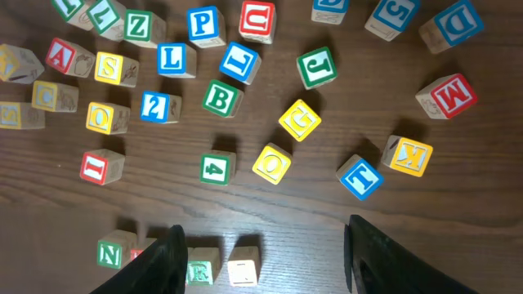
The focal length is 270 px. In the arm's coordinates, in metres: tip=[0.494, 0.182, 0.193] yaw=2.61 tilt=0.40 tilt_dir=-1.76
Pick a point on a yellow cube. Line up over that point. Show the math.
Yellow cube: at (271, 167)
Going straight down, the gripper lands at: (283, 172)
Error right in the picture ≈ -0.011 m
Error up in the picture ≈ 0.005 m
Picture right, in the arm's axes = (cos(yaw), sin(yaw)) = (cos(2.61), sin(2.61)) = (-0.862, 0.507)
Picture up, in the arm's axes = (-sin(yaw), cos(yaw)) = (-0.507, -0.862)
Move = error right · picture right + error up · picture up = -0.011 · (-0.862, 0.507) + 0.005 · (-0.507, -0.862) = (0.007, -0.010) m
Goal = tip + move = (0.494, 0.182) + (0.007, -0.010) = (0.501, 0.172) m
Length of the move = √(0.007² + (-0.010)²) = 0.012 m
Lined up before moving (within 0.02 m)? 0.012 < 0.02, so yes
